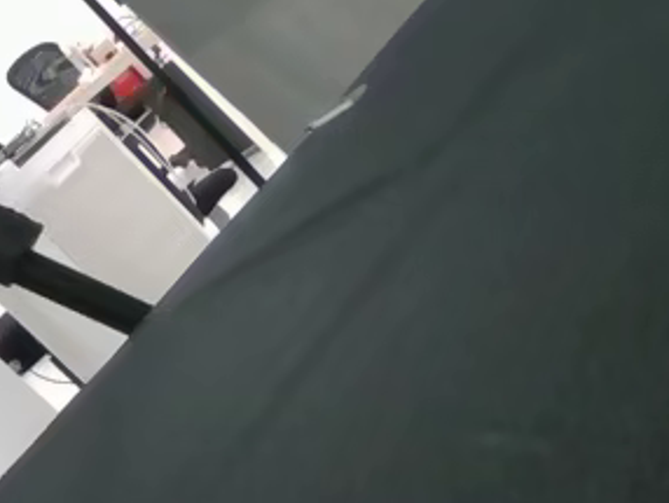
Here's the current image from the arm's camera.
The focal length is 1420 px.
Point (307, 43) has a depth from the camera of 2.40 meters.
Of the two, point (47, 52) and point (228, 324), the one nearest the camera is point (228, 324).
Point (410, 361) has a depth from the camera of 0.38 meters.
